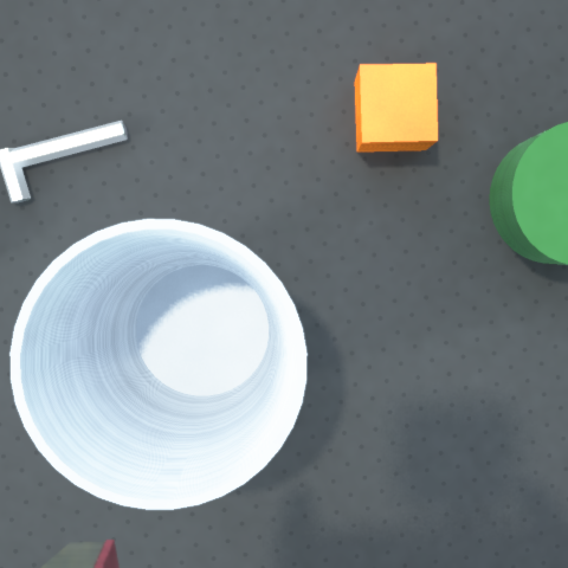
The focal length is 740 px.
Question: How far ahead, along the approach direction, is the cup from the gripper fingers? Round it.
Answer: 19 centimeters

Question: How far apart sideways are the gripper tips and the hex key, and in what direction? Round it.
Answer: 13 centimeters left

Question: Question for the scene: gripper goes 10 centimeters ahead in its facing direction — is the cube still beyond it?
Answer: yes

Question: To line the hand up with the cube, how far left or right, and how far up or down? Round it.
Answer: 2 centimeters right; 5 centimeters up

